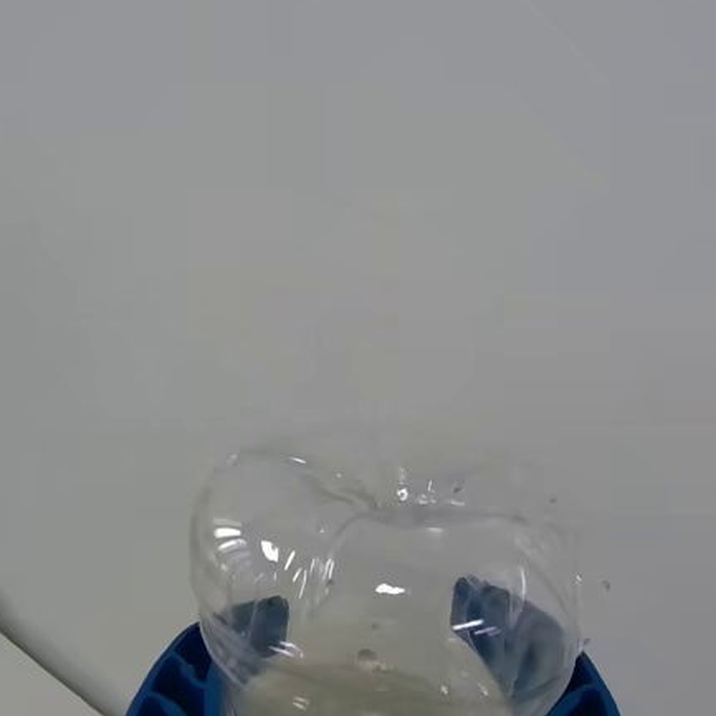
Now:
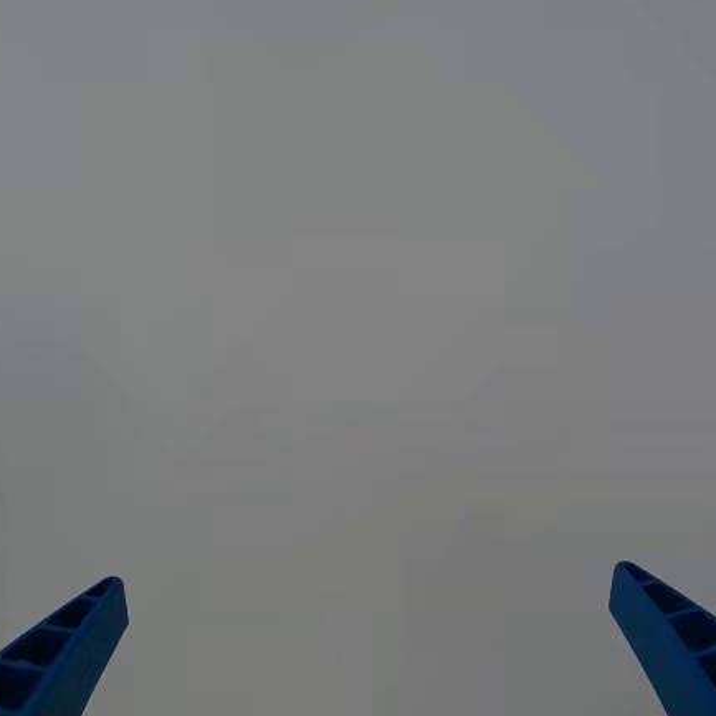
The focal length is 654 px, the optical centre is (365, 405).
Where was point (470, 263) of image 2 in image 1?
[579, 153]
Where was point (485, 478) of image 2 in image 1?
[560, 406]
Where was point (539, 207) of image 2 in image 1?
[683, 89]
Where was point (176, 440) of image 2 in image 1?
[185, 334]
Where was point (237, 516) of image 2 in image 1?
[254, 423]
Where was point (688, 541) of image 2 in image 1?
out of view
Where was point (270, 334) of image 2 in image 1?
[310, 220]
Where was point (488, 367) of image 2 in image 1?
[583, 281]
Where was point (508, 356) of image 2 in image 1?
[611, 270]
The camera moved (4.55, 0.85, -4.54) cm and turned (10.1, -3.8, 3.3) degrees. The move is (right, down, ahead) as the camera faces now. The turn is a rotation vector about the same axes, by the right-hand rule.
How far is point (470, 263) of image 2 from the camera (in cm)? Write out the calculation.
Match in image 1: (579, 153)
Lens distortion: small
Corrected for the turn = (579, 153) rotated by (-10.1, 3.8, -3.3) degrees = (604, 262)
Disparity in x = 604 - 470 = 134 px
Pixels from centre = 604 - 365 = 239 px
Depth = (focal length × move right - pixels from centre × move ahead) / disparity = (654 × 4.55 - 239 × (-4.54)) / 134 = (2975.7 - (-1085.06)) / 134 = 4060.76 / 134 = 30.3 cm
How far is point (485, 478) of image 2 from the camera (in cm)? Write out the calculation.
Match in image 1: (560, 406)
Lens distortion: small
Corrected for the turn = (560, 406) rotated by (-10.1, 3.8, -3.3) degrees = (615, 511)
Disparity in x = 615 - 485 = 130 px
Pixels from centre = 615 - 365 = 250 px
Depth = (focal length × move right - pixels from centre × move ahead) / disparity = (654 × 4.55 - 250 × (-4.54)) / 130 = (2975.7 - (-1135)) / 130 = 4110.7 / 130 = 31.6 cm
